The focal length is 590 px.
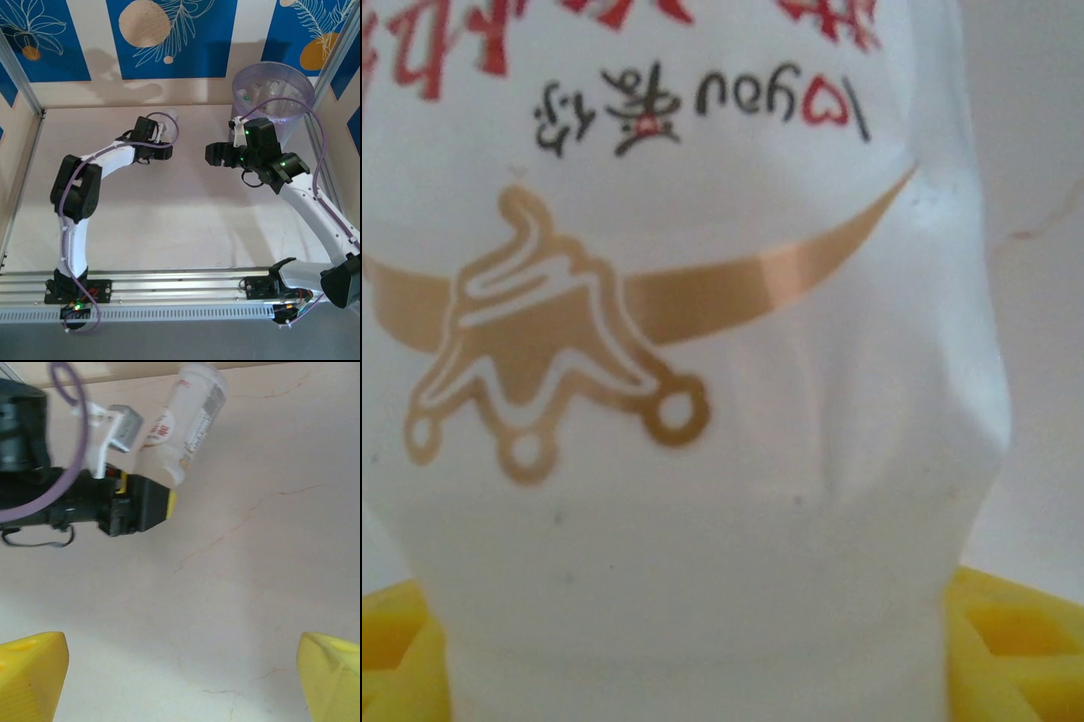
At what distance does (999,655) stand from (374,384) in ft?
0.41

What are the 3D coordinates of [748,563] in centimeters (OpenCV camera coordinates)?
(0.2, 1.9, 5.5)

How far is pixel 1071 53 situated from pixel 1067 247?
0.238 feet

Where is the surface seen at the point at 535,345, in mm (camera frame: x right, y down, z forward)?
(-19, -2, 59)

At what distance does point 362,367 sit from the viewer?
0.13 meters

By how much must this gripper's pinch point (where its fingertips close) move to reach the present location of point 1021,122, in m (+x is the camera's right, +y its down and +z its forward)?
(0.100, -0.112, 0.101)

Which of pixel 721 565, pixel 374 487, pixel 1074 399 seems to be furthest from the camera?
pixel 1074 399

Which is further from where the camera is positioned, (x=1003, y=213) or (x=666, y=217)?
(x=1003, y=213)

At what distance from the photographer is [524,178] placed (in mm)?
60

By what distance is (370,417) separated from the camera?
0.12 m

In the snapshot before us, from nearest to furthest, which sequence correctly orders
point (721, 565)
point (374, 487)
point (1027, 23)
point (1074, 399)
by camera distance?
point (721, 565)
point (374, 487)
point (1074, 399)
point (1027, 23)

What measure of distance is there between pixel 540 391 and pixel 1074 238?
0.19m

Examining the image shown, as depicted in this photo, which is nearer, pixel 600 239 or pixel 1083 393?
pixel 600 239

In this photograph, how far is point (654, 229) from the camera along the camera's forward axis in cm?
6.0

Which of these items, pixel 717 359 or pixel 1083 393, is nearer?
pixel 717 359

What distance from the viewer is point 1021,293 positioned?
18.1 cm

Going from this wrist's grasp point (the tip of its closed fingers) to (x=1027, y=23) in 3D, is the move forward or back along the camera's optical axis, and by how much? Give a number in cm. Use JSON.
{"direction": "forward", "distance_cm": 11.0}

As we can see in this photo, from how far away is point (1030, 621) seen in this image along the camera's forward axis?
0.07 m

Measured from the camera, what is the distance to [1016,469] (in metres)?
0.17

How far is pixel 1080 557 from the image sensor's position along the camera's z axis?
0.17 metres

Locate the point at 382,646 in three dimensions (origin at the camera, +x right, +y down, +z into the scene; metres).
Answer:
(-0.039, 0.032, 0.065)

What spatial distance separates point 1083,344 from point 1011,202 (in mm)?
48

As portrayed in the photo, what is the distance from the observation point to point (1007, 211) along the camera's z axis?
18.6 cm

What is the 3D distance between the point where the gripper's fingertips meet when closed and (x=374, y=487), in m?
0.08

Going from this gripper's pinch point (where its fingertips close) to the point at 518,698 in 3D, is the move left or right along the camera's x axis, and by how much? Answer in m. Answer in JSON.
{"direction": "left", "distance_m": 0.017}

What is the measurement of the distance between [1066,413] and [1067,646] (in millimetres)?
132

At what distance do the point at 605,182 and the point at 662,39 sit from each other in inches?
0.64
